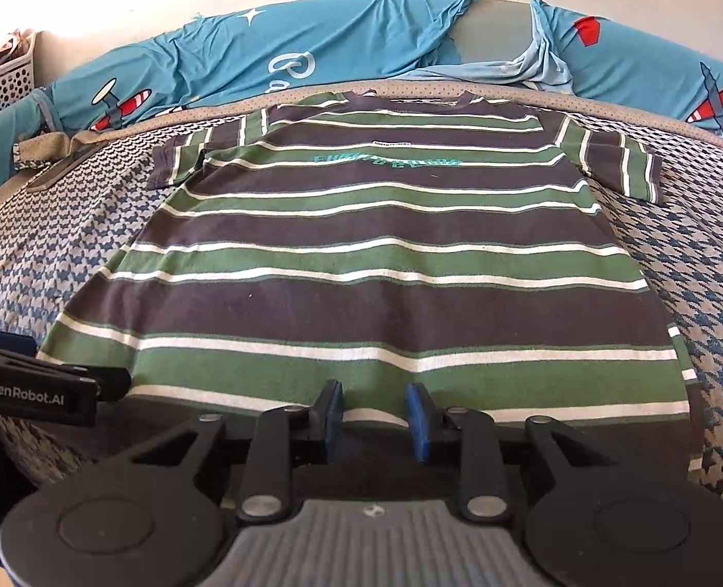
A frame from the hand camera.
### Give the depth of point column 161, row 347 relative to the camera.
approx. 192 millimetres

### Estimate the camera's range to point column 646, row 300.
approx. 180 millimetres

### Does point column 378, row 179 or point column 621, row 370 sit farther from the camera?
point column 378, row 179

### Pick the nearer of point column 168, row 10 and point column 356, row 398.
point column 356, row 398

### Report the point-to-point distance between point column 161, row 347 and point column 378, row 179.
approx. 213 millimetres

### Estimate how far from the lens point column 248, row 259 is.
approx. 239 millimetres

